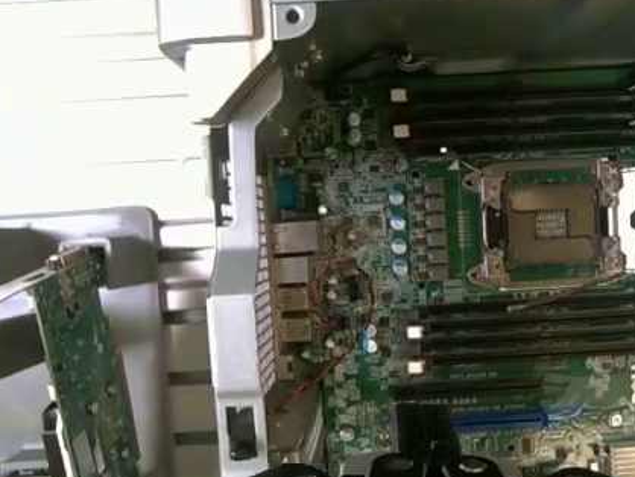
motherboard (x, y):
column 544, row 301
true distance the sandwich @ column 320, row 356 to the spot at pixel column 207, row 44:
not in view
